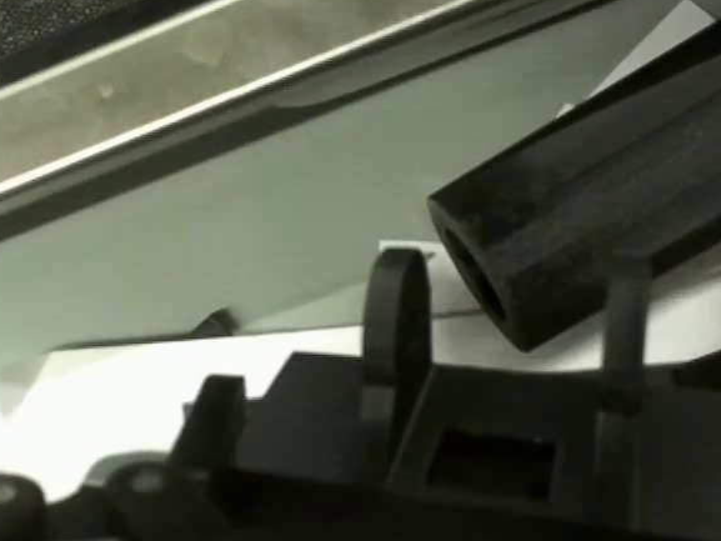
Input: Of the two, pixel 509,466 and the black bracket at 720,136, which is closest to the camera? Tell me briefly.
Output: Pixel 509,466 sits closer.
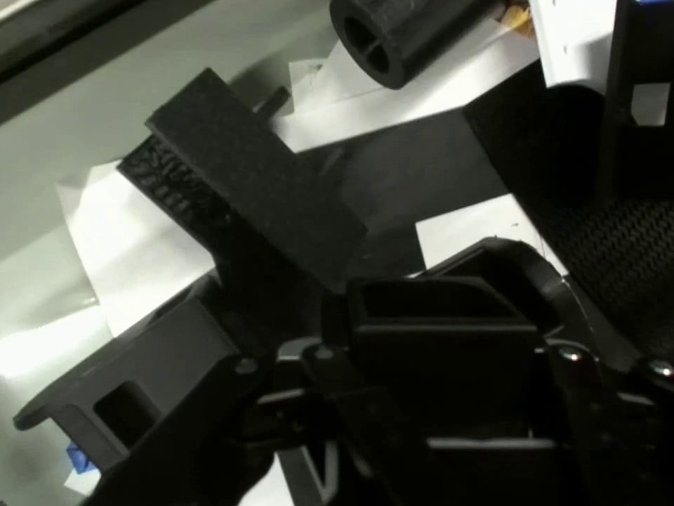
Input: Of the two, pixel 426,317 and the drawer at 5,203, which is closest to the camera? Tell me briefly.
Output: Pixel 426,317 sits closer.
